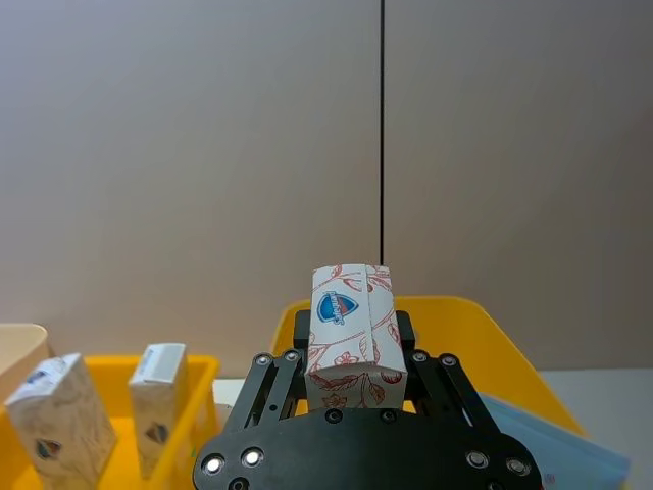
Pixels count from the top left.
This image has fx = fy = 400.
1. Next, the distance between the surface at (x=123, y=426) and the surface at (x=423, y=111).
[A] 693 mm
[B] 1071 mm
[C] 291 mm
[D] 449 mm
[D] 449 mm
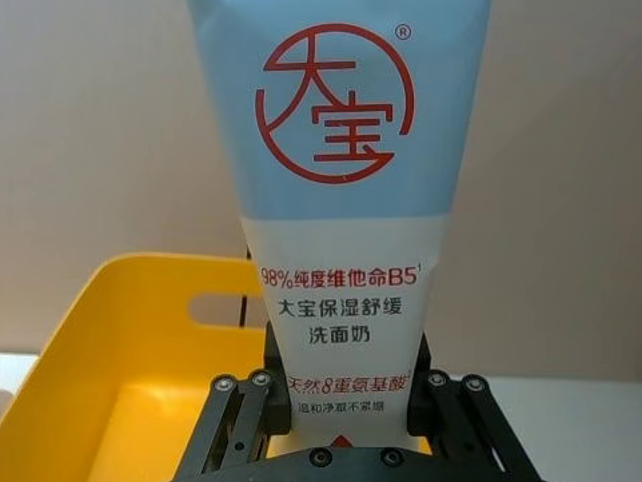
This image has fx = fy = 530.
2. Next, the distance between the surface at (x=300, y=262) and the pale-blue-and-white tube located at (x=338, y=180).
[A] 13 mm
[B] 7 mm
[C] 24 mm
[C] 24 mm
